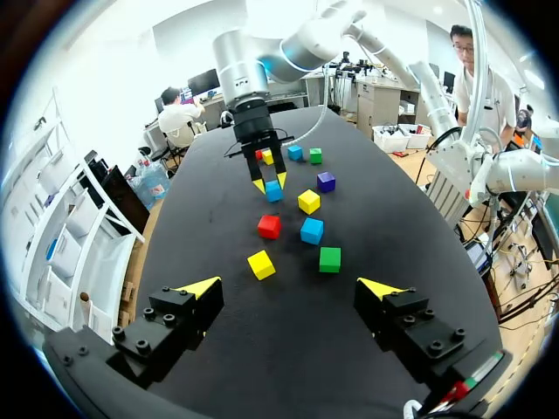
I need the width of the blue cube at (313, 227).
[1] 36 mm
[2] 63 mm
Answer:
[1] 36 mm
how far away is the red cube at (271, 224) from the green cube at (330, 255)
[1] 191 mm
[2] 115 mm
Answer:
[2] 115 mm
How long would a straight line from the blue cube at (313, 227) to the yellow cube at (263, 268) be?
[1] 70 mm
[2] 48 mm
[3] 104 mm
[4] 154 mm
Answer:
[3] 104 mm
